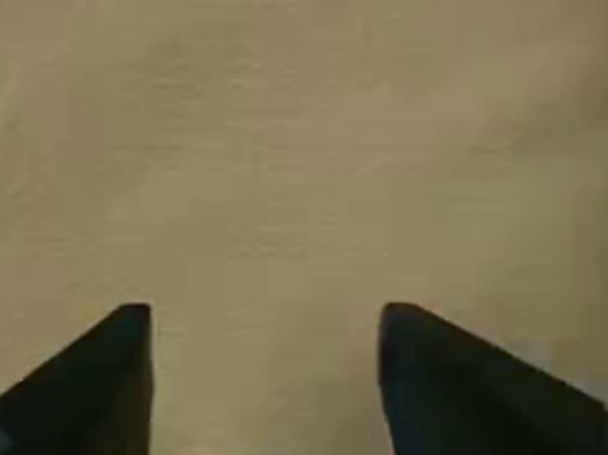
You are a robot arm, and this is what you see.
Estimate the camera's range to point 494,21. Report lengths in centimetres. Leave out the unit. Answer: 15.2
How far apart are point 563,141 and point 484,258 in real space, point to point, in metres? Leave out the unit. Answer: 0.025
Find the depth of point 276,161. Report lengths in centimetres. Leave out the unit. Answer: 14.6
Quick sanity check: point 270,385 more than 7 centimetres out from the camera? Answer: Yes.
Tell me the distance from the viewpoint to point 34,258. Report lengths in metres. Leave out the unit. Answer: 0.142
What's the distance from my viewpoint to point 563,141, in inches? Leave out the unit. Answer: 5.9
